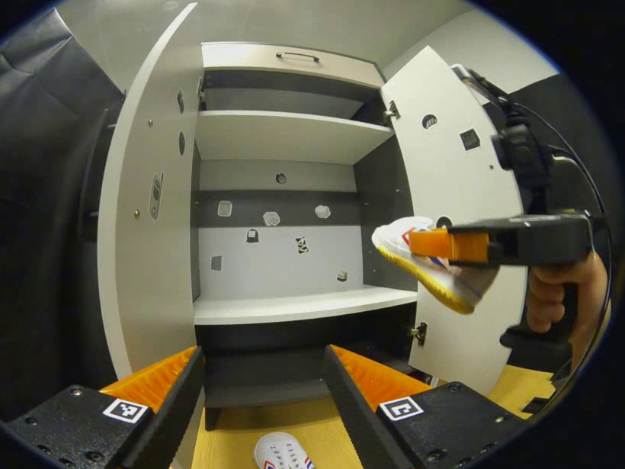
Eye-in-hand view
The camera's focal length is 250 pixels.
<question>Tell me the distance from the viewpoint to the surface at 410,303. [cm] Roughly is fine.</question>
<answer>54</answer>
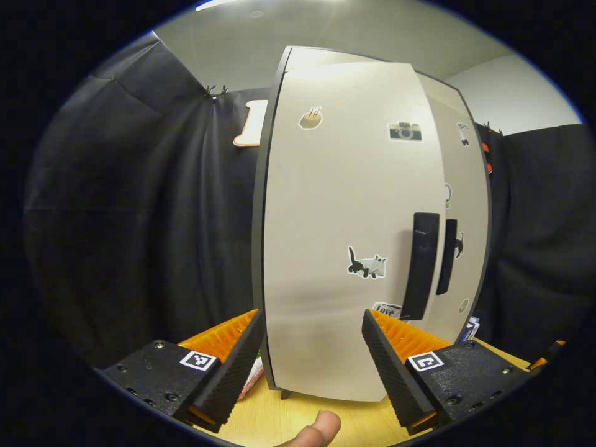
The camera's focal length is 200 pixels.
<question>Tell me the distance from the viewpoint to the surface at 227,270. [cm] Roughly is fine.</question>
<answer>80</answer>
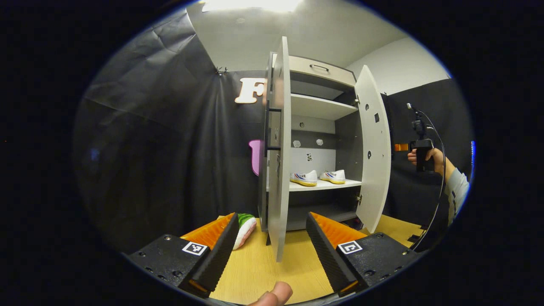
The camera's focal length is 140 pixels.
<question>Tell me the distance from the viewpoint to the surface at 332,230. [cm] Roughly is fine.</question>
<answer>10</answer>
